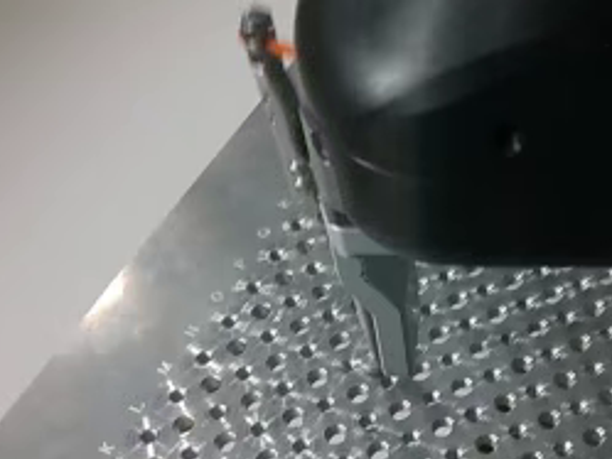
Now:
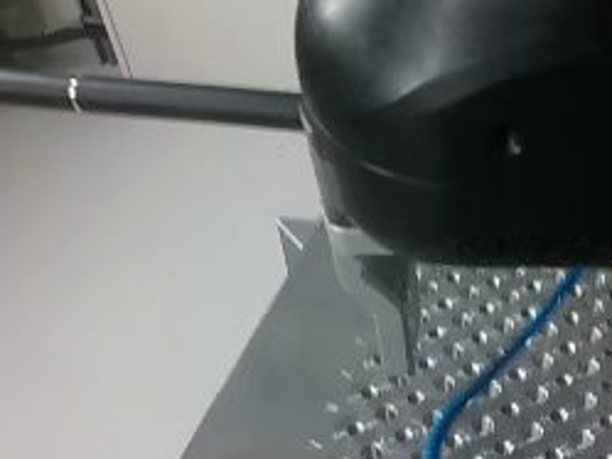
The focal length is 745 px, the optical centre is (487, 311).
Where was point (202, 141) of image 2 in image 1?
out of view
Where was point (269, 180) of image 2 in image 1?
out of view
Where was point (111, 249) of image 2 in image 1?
out of view
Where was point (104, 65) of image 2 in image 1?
out of view
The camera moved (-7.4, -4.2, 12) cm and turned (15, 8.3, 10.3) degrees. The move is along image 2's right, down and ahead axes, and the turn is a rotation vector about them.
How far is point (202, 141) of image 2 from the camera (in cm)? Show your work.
Same point in image 1: out of view, so can't triangulate
Estimated depth ≈ 180.9 cm
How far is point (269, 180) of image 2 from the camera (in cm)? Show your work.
Same point in image 1: out of view, so can't triangulate
Estimated depth ≈ 169.0 cm
